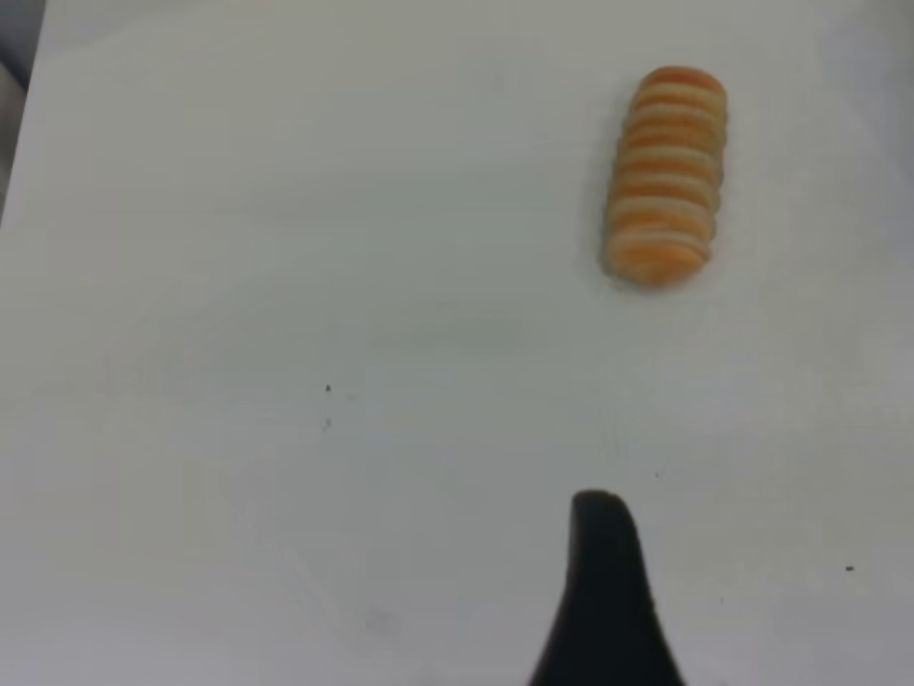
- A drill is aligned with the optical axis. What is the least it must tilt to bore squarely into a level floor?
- 24°
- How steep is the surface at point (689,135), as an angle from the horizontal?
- 10°
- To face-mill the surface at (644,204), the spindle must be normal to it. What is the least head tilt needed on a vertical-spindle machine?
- 18°
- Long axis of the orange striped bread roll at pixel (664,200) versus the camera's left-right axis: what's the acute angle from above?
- 78°
